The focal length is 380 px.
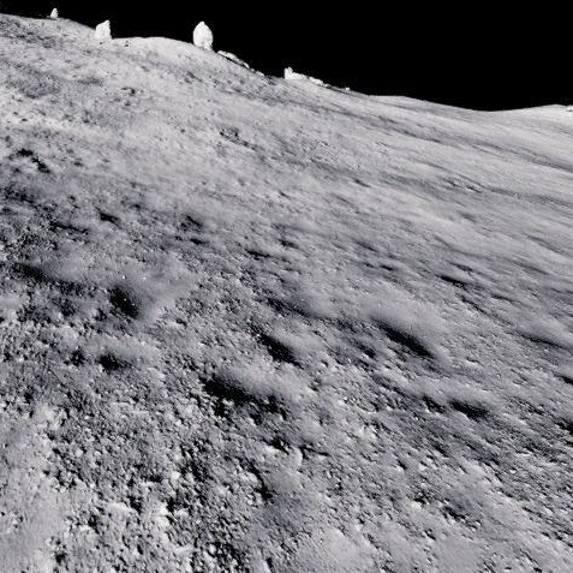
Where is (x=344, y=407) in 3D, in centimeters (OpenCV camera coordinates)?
(63, 132, 435)

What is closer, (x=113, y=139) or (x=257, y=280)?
(x=257, y=280)

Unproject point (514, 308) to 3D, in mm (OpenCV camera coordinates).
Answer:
(4280, 379, 7317)

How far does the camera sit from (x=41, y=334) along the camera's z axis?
4.69 m

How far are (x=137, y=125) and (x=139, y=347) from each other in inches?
685

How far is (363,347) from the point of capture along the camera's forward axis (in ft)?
17.9

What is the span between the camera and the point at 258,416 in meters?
4.05

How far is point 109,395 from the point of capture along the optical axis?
4.00m

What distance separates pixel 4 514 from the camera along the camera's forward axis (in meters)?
2.86

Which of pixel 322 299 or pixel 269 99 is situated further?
pixel 269 99

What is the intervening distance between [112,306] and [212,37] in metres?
53.0

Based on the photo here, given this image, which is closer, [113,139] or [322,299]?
[322,299]

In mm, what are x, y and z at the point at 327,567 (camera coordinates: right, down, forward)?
(291, 1997, 2902)

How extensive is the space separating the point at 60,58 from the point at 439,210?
36.0 metres

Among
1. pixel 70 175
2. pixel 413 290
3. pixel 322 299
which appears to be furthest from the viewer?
pixel 70 175

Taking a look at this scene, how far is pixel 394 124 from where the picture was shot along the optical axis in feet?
101

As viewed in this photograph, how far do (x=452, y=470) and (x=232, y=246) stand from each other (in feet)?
18.8

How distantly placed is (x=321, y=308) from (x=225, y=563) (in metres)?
3.95

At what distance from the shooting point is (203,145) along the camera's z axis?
17235 millimetres

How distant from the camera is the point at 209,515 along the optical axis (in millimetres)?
3090

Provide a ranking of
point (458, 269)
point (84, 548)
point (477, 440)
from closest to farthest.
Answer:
point (84, 548) < point (477, 440) < point (458, 269)

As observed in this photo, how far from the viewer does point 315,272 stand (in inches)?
298

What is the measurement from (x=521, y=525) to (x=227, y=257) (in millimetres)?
5833
